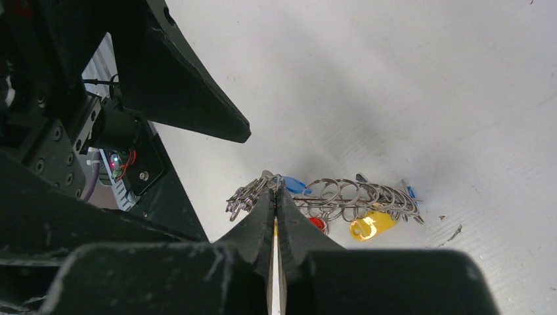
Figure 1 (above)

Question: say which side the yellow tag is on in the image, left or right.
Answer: right

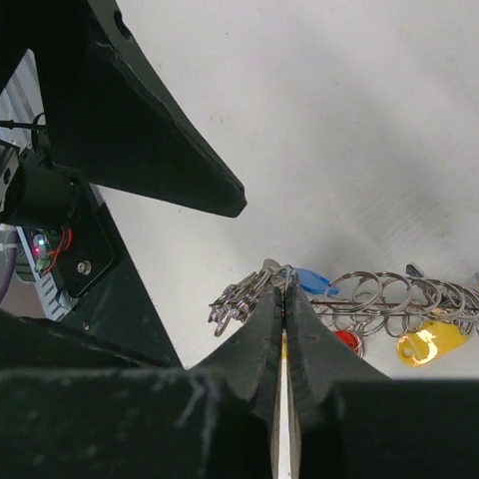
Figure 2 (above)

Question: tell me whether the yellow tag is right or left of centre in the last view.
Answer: right

